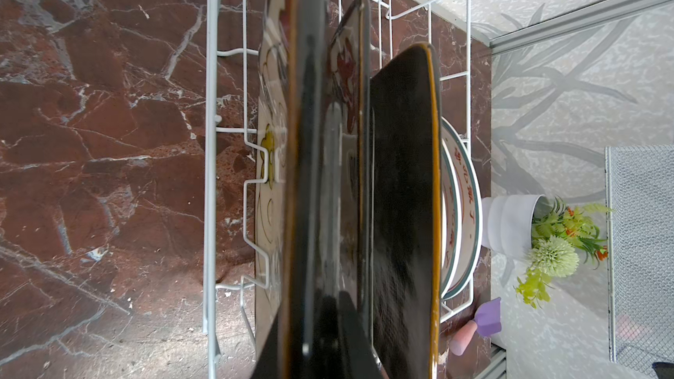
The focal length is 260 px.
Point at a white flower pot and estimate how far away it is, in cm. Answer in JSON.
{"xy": [508, 211], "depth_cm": 50.5}
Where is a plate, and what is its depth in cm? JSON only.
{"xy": [472, 218], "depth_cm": 21.6}
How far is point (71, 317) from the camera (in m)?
0.210
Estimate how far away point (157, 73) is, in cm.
24.6
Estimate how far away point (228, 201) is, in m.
0.283
